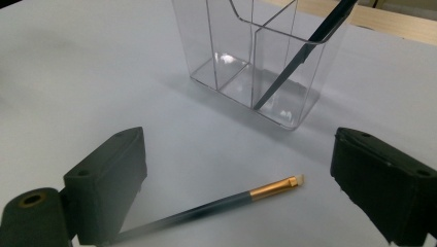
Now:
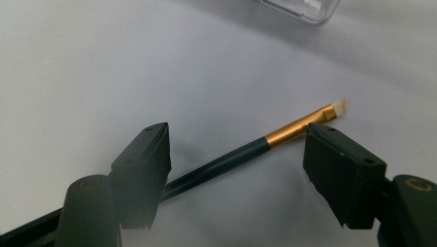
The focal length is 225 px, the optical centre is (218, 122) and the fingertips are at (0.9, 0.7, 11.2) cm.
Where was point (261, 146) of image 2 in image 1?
[243, 197]
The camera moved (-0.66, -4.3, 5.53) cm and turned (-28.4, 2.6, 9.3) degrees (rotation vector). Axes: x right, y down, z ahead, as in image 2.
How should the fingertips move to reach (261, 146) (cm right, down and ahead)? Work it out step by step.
Same point in image 1: (243, 197)
Lens distortion: small
With the camera's turn undone = (243, 197) rotated by (28.4, -2.6, -9.3) degrees = (234, 79)
Disparity in y = 79 - 146 = -67 px
Pixels from centre = 79 - 122 = -43 px
Depth = (focal length × move down - pixels from centre × move ahead) / disparity = (225 × (-4.3) - (-43) × 5.53) / (-67) = (-967.5 - (-237.79)) / (-67) = -729.71 / (-67) = 10.9 cm
Right of the camera = (x - centre x) × depth / focal length = (261 - 218) × 10.9 / 225 = 2.1 cm
Down from the camera = (y - centre y) × depth / focal length = (146 - 122) × 10.9 / 225 = 1.2 cm
From the fingertips = (right, down, depth) - fingertips = (2.1, 1.2, 10.9) - (0.9, 0.7, 11.2) = (1.2, 0.5, -0.3) cm
Between the fingers? yes
